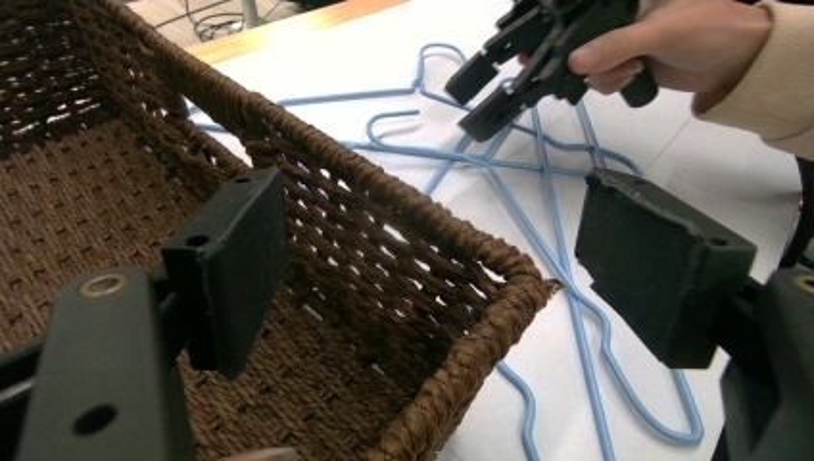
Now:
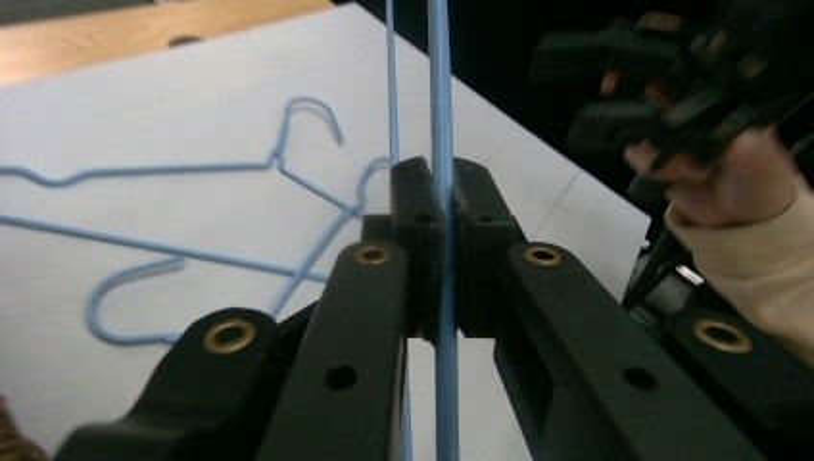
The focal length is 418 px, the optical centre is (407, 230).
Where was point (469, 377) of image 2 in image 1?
hidden
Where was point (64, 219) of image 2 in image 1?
hidden
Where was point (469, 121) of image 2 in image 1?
hidden
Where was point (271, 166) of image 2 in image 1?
[415, 90]
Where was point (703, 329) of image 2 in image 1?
on the gripper
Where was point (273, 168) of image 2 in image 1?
[416, 92]
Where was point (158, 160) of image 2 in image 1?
[327, 92]
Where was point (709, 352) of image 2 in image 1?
on the gripper
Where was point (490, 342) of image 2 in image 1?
hidden
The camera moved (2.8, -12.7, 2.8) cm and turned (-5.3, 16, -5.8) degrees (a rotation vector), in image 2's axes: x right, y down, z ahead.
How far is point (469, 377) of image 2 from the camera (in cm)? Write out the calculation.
Match in image 1: hidden, so can't triangulate
Depth by eye ≈ 30.9 cm
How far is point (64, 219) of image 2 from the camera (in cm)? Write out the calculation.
Match in image 1: hidden, so can't triangulate
Depth by eye ≈ 27.3 cm
